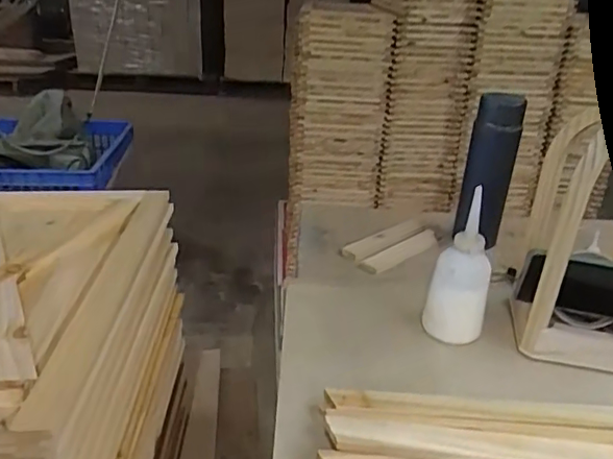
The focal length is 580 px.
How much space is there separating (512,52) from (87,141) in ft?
4.39

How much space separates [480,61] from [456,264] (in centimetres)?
98.4

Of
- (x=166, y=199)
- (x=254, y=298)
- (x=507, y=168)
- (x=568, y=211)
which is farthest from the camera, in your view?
(x=254, y=298)

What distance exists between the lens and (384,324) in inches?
26.02

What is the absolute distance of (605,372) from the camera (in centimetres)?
58.8

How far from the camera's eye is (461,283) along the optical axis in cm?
58.8

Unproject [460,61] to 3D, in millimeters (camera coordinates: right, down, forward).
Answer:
(377, -413, 1430)

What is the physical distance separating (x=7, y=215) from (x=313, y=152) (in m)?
1.00

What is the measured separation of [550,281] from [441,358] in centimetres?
13.4

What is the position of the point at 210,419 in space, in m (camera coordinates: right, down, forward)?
(-0.145, 0.286, 0.879)

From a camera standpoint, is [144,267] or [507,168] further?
[507,168]

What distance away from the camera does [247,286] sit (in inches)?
80.03

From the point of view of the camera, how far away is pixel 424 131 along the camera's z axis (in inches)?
59.56

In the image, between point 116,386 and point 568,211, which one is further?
point 568,211

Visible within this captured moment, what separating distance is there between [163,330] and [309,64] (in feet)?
3.18

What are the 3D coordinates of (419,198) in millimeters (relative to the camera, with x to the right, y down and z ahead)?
(312, -85, 1609)

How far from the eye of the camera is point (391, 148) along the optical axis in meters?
1.53

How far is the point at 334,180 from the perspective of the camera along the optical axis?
160.3 cm

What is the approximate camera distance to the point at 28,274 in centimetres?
50.8

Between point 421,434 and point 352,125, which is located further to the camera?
point 352,125

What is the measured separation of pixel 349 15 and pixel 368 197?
1.595 ft

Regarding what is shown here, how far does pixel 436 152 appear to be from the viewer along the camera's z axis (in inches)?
60.29

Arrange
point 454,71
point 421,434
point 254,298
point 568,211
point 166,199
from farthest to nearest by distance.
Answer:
point 254,298, point 454,71, point 166,199, point 568,211, point 421,434
